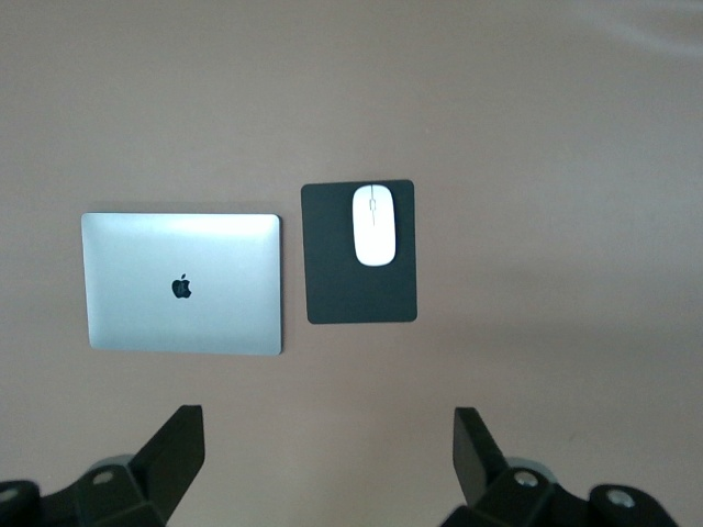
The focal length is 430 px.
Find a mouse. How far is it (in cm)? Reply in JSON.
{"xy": [371, 205], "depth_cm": 60.4}
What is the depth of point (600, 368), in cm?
62.8
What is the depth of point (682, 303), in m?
0.611
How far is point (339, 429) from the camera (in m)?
0.661
